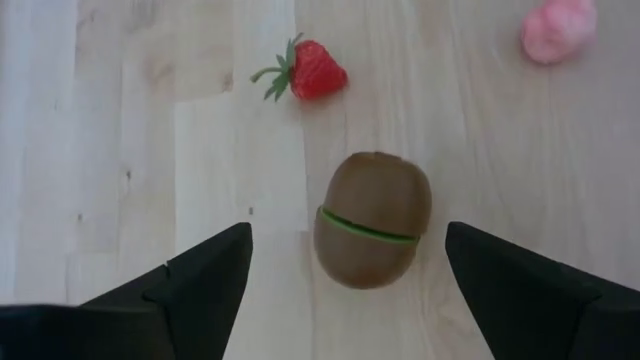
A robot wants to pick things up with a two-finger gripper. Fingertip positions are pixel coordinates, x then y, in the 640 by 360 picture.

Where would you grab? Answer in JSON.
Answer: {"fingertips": [[311, 197], [443, 250]]}

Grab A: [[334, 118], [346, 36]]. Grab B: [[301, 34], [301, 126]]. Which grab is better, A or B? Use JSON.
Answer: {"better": "B", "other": "slips"}

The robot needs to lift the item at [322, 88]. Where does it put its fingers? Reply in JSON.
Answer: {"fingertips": [[302, 119], [306, 39]]}

